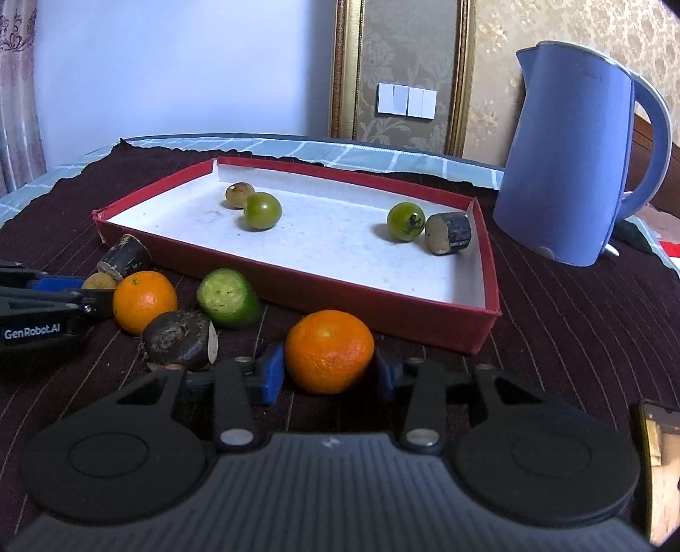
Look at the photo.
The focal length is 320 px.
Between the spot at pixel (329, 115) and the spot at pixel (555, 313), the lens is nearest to the spot at pixel (555, 313).
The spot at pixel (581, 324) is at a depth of nineteen centimetres.
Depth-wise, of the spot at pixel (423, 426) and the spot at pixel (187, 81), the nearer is the spot at pixel (423, 426).
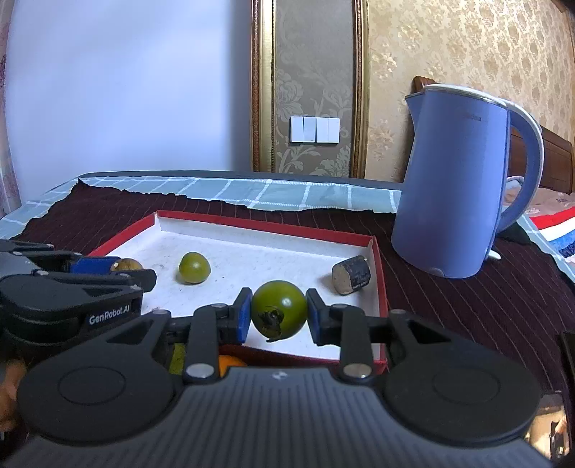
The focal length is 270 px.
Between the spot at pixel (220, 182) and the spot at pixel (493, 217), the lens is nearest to the spot at pixel (493, 217).
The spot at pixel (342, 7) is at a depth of sixty-eight centimetres.
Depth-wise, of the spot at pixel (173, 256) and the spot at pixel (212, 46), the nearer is the spot at pixel (173, 256).
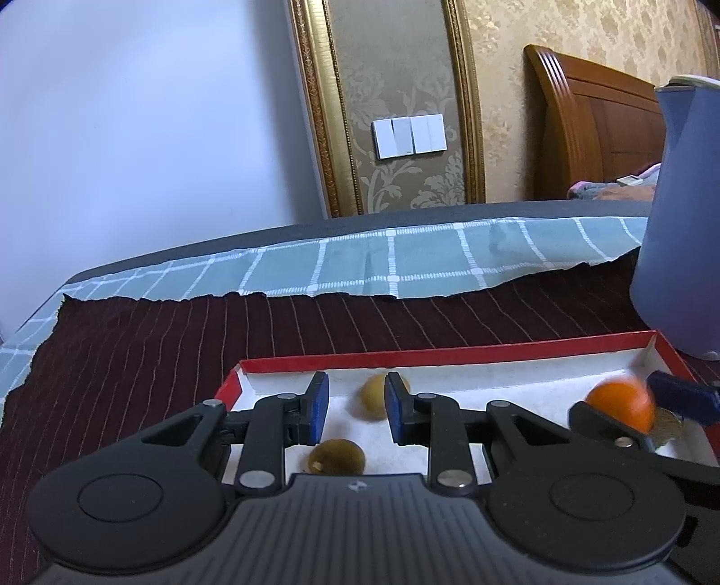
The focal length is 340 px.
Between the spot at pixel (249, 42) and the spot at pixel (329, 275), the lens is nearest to the spot at pixel (329, 275).
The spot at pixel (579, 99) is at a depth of sixty-nine centimetres.
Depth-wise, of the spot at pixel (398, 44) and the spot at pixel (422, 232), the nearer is the spot at pixel (422, 232).
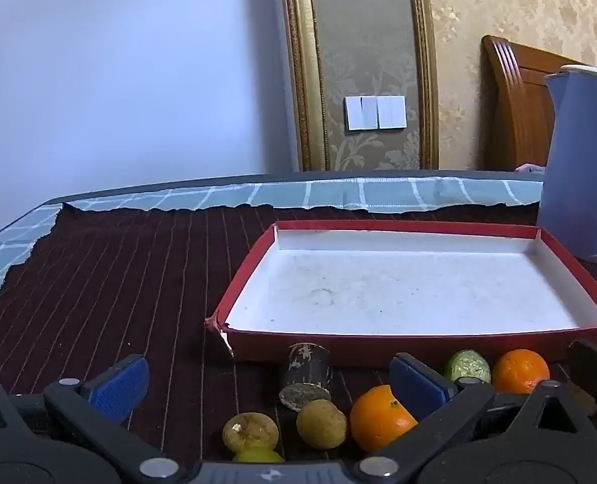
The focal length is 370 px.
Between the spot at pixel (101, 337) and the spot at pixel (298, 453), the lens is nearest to the spot at pixel (298, 453).
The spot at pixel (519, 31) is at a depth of ninety-eight centimetres.
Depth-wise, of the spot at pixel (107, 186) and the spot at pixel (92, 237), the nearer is the spot at pixel (92, 237).
